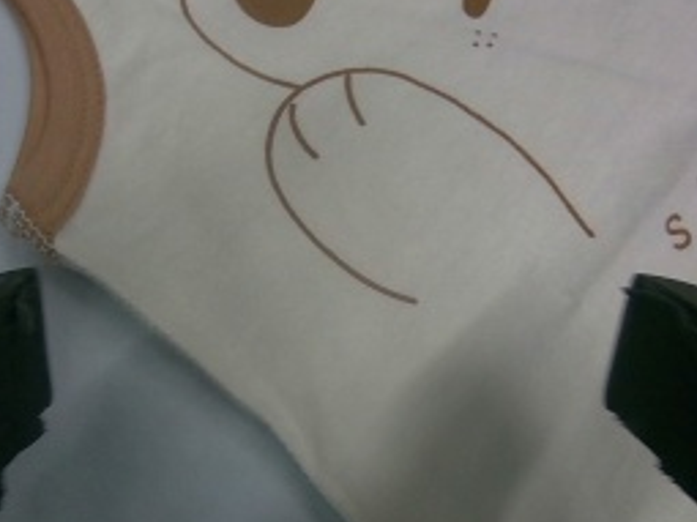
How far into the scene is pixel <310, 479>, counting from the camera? Approximately 10.4 cm.
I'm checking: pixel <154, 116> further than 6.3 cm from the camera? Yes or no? Yes.
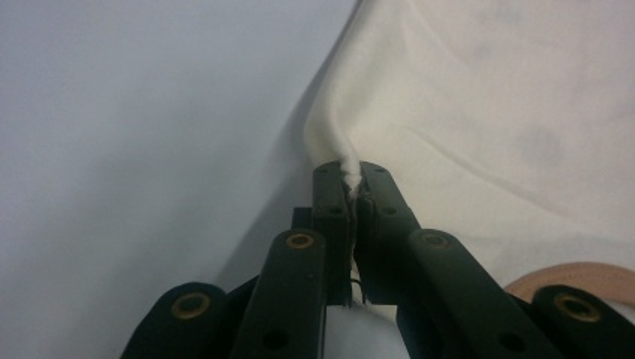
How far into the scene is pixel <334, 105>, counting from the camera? Approximately 11.1 cm.
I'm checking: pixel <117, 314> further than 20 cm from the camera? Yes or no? No.
